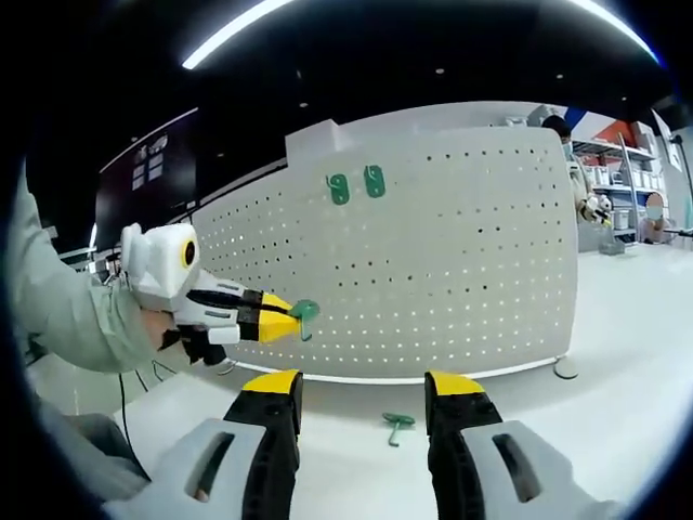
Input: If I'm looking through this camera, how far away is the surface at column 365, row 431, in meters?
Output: I'd say 0.245 m.
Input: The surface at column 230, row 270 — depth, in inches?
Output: Looks like 15.9 in.
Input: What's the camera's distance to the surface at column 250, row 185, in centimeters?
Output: It's roughly 35.2 cm from the lens.
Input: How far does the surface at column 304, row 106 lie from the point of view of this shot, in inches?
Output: Approximately 89.8 in.
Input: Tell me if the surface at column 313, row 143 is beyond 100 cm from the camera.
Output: yep
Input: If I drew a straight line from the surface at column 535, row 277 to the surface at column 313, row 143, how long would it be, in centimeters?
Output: Best guess: 302.3 cm.
